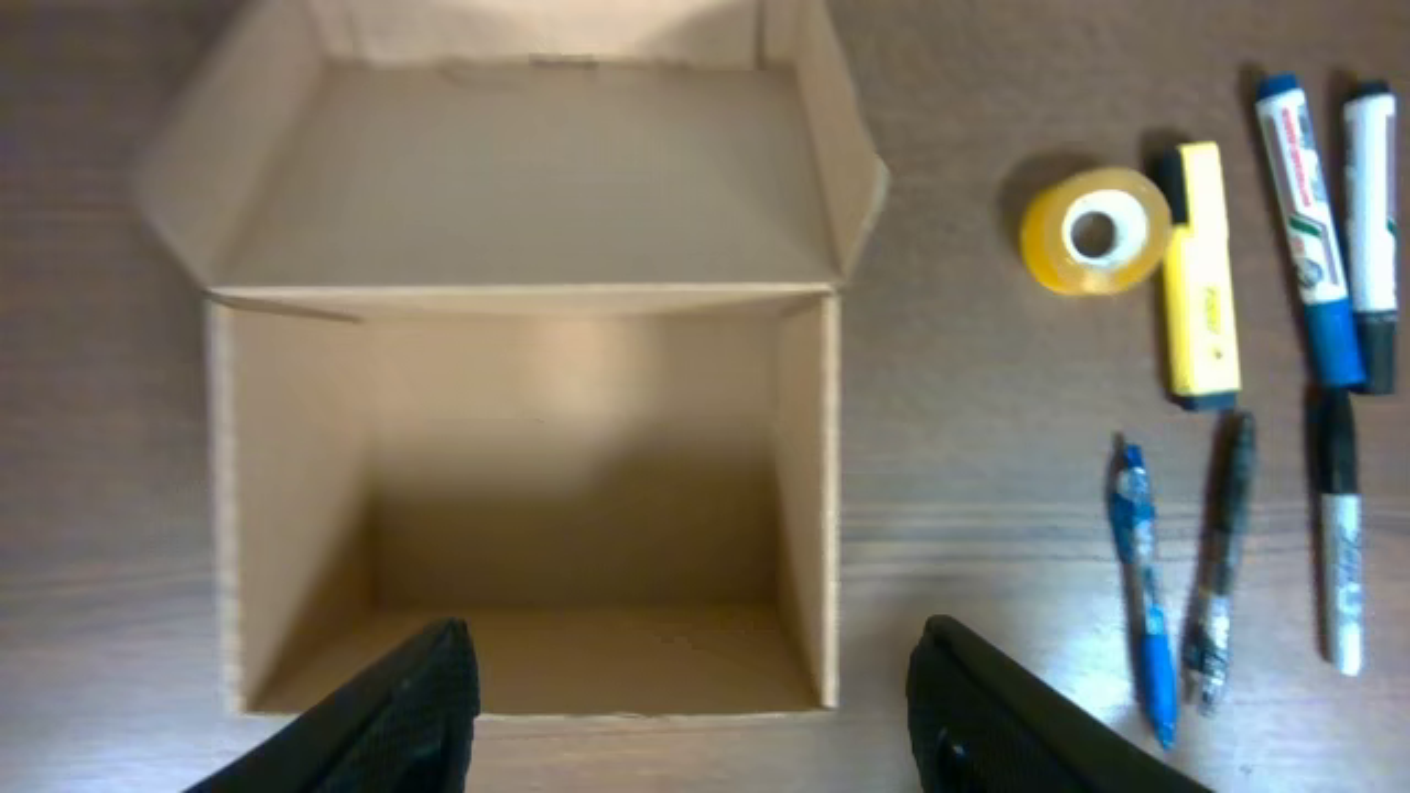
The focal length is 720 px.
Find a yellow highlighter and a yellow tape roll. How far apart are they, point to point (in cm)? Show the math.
Yellow highlighter: pixel (1186, 175), depth ~ 30.7 cm
Yellow tape roll: pixel (1093, 239), depth ~ 32.3 cm
Offset across the image ~ 4.1 cm
Depth offset = 32.3 - 30.7 = 1.6 cm
Straight-line distance = sqrt(offset across the image**2 + depth offset**2) = sqrt(4.1**2 + 1.6**2) = 4.4 cm
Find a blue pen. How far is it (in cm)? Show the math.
Pixel: (1133, 505)
Edges: (1123, 443), (1162, 745)
Size in pixels = sqrt((1162 - 1123)**2 + (745 - 443)**2) = 305 px
True size ~ 14.5 cm
Distance = focal length * true size / size in pixels = 720 * 14.5 / 305 = 34.2 cm
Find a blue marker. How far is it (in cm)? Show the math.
Pixel: (1285, 120)
Edges: (1275, 78), (1345, 385)
Size in pixels = sqrt((1345 - 1275)**2 + (385 - 78)**2) = 315 px
True size ~ 14.0 cm
Distance = focal length * true size / size in pixels = 720 * 14.0 / 315 = 32.0 cm
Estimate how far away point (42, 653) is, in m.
0.318
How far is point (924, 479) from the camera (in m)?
0.328
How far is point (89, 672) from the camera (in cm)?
32.0
